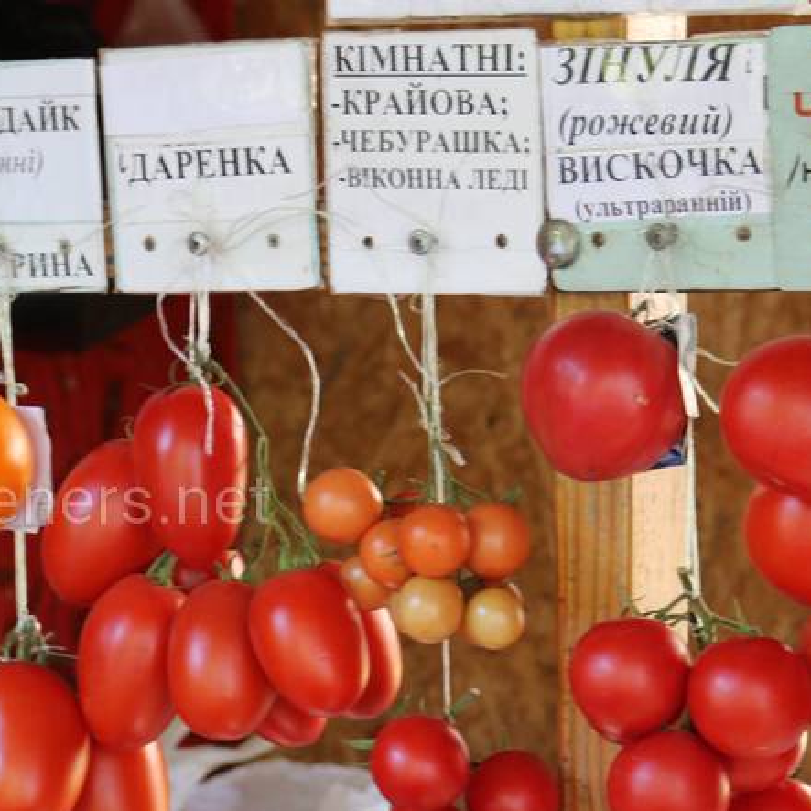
A string stretched from the white paper sign located at column 432, row 162 to the cluster of cherry tomatoes located at column 707, row 764 would measure 26.4 cm.
A string stretched from the surface at column 630, row 365 to the surface at column 718, row 54 would measure 12.5 cm.
A string stretched from the surface at column 372, row 577 to the surface at column 127, row 255 would measure 17.4 cm.
The camera's distance to the white paper sign located at column 432, row 162 comes out to 110.4 cm.
The depth of the cluster of cherry tomatoes located at column 707, row 764 is 109.4 cm.
The surface at column 127, row 255 lies at roughly 114.3 cm from the camera.
From the lens, the surface at column 718, row 54 is about 106.8 cm away.
